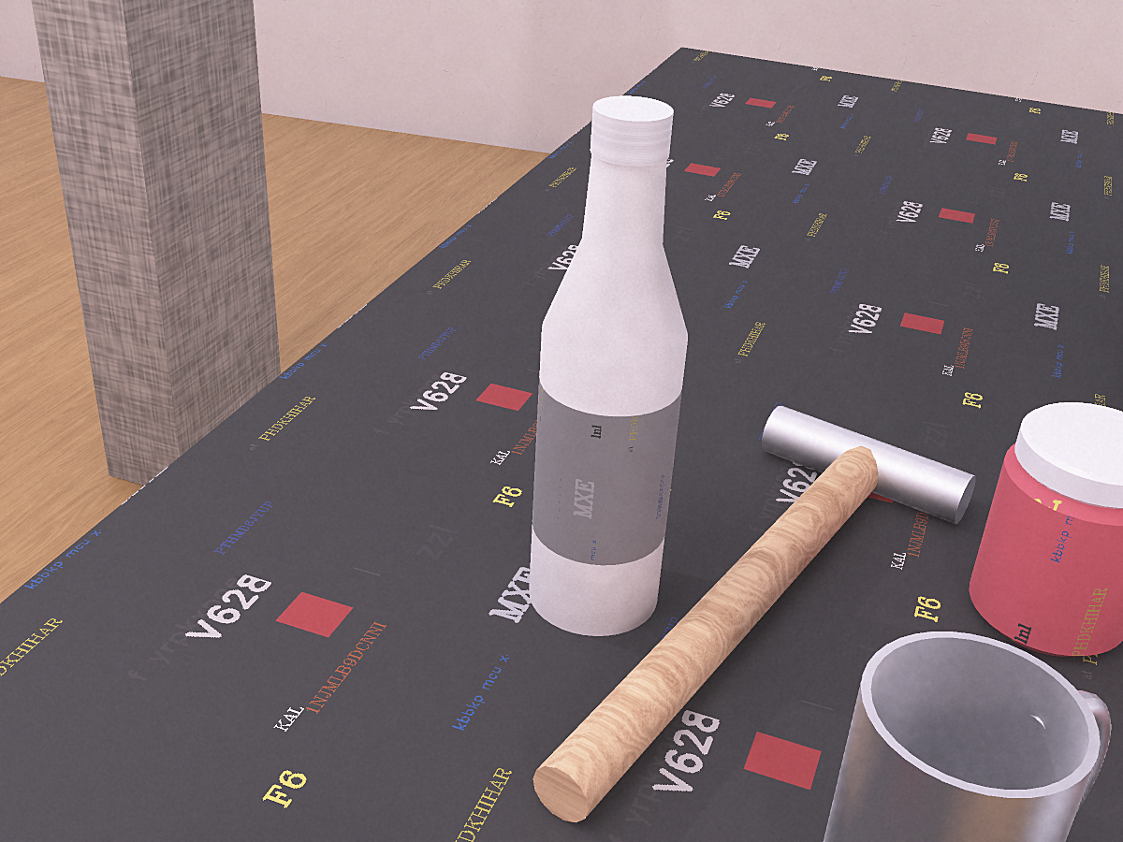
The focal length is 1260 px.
Input: the mug at (969, 737) further than 300 millimeters from cam
(A) Yes
(B) No
Output: (A) Yes
Input: the depth at the point at (716, 6)?
(A) 2679 millimeters
(B) 4591 millimeters
Output: (A) 2679 millimeters
Input: Would you say the point at (546, 697) or the point at (998, 449) is farther from the camera?
(A) the point at (546, 697)
(B) the point at (998, 449)
Output: (B) the point at (998, 449)
Input: Looking at this photo, what's the depth of the point at (900, 50)?
(A) 2628 millimeters
(B) 1537 millimeters
Output: (A) 2628 millimeters
Input: Check whether the distance from the camera to the hammer at (743, 597) is below 760 millimeters.
(A) Yes
(B) No
Output: (A) Yes
Input: Identify the one closer to the camera: the point at (408, 200) or the point at (522, 607).
(A) the point at (522, 607)
(B) the point at (408, 200)
Output: (A) the point at (522, 607)
